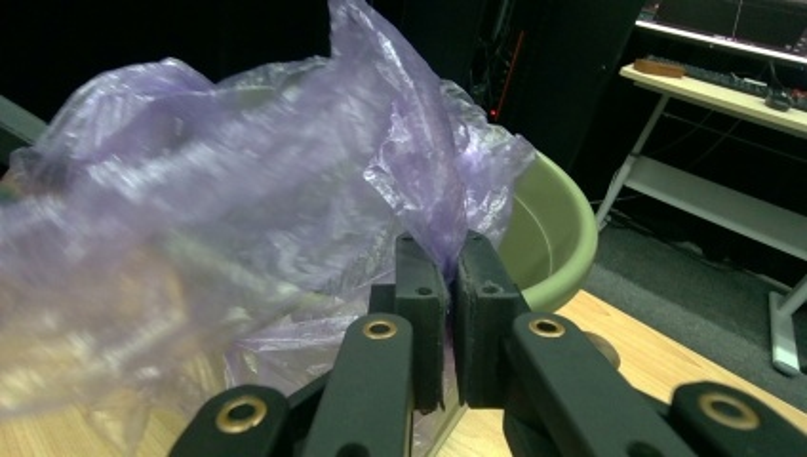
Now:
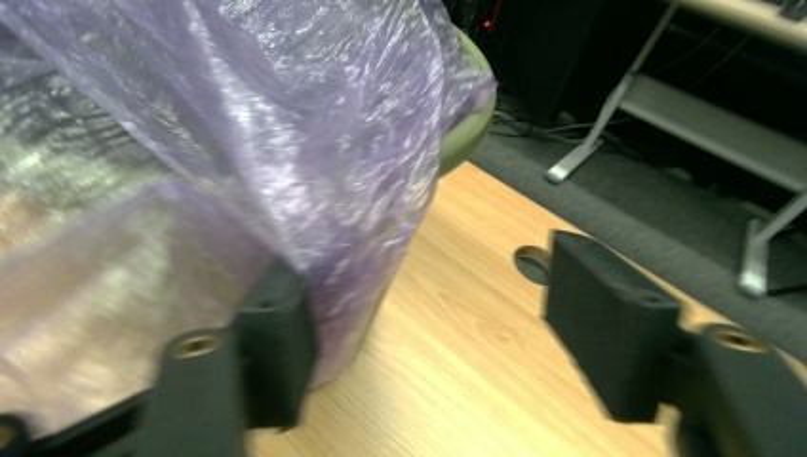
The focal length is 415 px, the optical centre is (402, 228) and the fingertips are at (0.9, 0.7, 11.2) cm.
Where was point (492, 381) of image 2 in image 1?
out of view
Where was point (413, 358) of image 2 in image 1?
[492, 451]
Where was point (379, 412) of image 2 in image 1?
out of view
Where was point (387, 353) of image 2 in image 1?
[467, 445]
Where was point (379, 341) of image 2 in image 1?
[458, 434]
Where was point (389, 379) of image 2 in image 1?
out of view
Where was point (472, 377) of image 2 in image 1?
out of view
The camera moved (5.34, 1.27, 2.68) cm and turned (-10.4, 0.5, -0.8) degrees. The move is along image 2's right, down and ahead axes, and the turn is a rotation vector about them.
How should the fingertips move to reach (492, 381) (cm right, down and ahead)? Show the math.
Same point in image 1: out of view, so can't triangulate
Depth by eye ~ 29.8 cm
Right of the camera = (x - centre x) * depth / focal length = (492 - 402) * 29.8 / 415 = 6.5 cm
Down from the camera = (y - centre y) * depth / focal length = (381 - 228) * 29.8 / 415 = 11.0 cm
From the fingertips = (right, down, depth) - fingertips = (6.5, 11.0, 29.8) - (0.9, 0.7, 11.2) = (5.6, 10.3, 18.6) cm
Between the fingers? no
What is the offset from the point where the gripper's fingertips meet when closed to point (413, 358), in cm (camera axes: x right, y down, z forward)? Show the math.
Same point in image 1: (492, 451)
Lens distortion: small
With the camera's turn undone = (492, 451) rotated by (10.4, -0.5, 0.8) degrees = (479, 362)
Disparity in x = 479 - 413 = 66 px
Pixels from centre = 479 - 402 = 77 px
Depth = (focal length * move right - pixels from centre * move ahead) / disparity = (415 * 5.34 - 77 * 2.68) / 66 = (2216.1 - 206.36) / 66 = 2009.74 / 66 = 30.5 cm
Right of the camera = (x - centre x) * depth / focal length = (413 - 402) * 30.5 / 415 = 0.8 cm
Down from the camera = (y - centre y) * depth / focal length = (358 - 228) * 30.5 / 415 = 9.6 cm
From the fingertips = (right, down, depth) - fingertips = (0.8, 9.6, 30.5) - (0.9, 0.7, 11.2) = (-0.1, 8.9, 19.3) cm
Between the fingers? no
